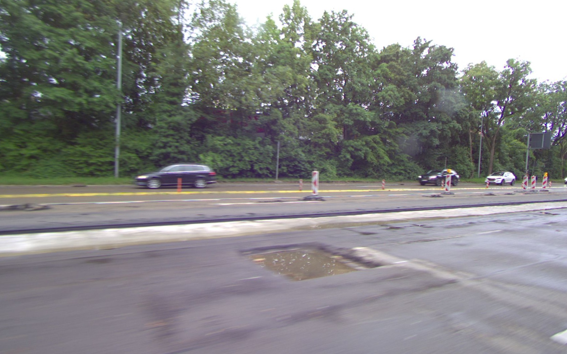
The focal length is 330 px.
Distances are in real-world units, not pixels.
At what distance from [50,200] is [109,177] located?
9.58m

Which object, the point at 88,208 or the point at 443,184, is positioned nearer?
the point at 88,208

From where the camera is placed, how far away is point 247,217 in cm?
951

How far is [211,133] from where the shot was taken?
90.9ft

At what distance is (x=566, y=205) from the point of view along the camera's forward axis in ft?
54.1

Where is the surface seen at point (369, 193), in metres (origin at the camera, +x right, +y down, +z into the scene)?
(4.80, 0.86, 18.50)

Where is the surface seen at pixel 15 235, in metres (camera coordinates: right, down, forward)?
(-5.31, 1.11, 6.48)

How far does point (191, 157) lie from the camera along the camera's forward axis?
23.8 metres

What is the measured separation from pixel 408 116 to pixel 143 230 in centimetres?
4111

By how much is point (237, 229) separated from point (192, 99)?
59.8 ft

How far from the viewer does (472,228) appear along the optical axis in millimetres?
8982

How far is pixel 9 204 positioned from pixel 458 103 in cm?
4076

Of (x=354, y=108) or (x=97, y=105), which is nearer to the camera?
(x=97, y=105)

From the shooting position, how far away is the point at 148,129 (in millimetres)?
25277

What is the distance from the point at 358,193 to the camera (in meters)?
18.1

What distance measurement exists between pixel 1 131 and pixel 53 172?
15.7ft

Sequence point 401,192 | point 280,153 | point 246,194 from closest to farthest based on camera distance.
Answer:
point 246,194
point 401,192
point 280,153

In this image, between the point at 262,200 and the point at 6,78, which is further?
the point at 6,78

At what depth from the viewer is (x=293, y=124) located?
2790 centimetres

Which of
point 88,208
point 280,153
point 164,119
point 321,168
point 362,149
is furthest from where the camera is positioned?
point 362,149

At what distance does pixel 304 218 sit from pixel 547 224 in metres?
7.31

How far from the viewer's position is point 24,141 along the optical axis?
19.6 meters

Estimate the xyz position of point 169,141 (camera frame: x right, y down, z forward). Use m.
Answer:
(-7.66, -2.31, 21.97)
